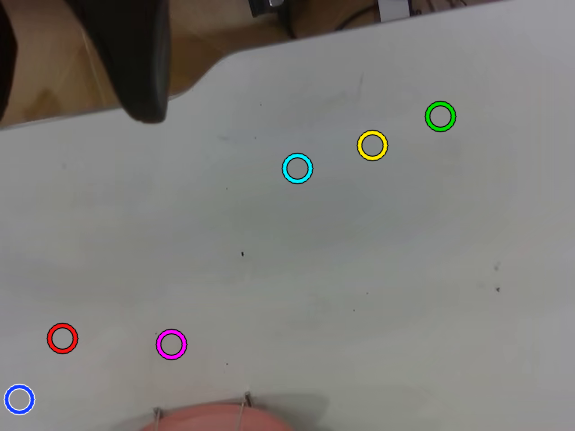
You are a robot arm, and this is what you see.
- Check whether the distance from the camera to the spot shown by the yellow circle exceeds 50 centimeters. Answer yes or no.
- No
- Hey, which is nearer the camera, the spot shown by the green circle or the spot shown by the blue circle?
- The spot shown by the green circle
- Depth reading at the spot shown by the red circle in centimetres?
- 45.7 centimeters
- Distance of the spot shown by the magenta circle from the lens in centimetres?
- 46.5 centimeters
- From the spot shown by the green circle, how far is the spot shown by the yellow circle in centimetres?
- 5.3 centimeters
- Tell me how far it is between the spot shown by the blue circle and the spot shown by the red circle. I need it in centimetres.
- 7.7 centimeters
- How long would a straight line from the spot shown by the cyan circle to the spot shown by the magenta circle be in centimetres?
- 18.7 centimeters
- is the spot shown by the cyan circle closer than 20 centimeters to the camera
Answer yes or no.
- No
